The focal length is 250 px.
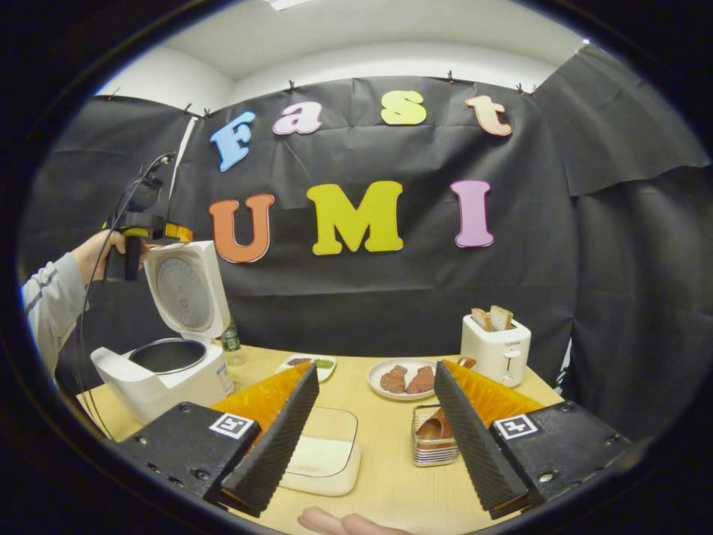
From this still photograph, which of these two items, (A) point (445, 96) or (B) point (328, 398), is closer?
(B) point (328, 398)

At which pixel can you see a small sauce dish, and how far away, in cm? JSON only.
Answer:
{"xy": [326, 366], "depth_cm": 64.8}

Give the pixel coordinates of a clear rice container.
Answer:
[326,451]

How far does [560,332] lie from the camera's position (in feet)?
2.40

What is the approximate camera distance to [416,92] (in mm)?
851

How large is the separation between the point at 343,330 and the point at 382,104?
114.3 cm

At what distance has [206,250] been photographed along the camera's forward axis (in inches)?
15.88

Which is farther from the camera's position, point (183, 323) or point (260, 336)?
point (260, 336)

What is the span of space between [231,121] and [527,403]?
1424mm

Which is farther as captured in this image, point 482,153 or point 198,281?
point 482,153

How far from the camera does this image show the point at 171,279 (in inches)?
16.48

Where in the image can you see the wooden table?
(386, 492)

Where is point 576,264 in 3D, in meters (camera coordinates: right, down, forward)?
(0.935, -0.024, 0.712)

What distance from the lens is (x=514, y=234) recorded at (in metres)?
0.81

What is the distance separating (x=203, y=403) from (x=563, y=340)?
50.20 inches

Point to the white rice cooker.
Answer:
[162, 372]

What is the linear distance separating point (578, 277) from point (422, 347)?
77.9cm

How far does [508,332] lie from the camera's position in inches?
17.17

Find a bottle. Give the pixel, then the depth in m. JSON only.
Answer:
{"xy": [231, 342], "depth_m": 0.627}

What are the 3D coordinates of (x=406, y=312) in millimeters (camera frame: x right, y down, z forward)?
(189, 197, 894)

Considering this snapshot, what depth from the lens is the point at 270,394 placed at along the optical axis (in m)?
0.10

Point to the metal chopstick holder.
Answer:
(433, 453)

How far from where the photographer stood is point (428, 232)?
0.88 meters
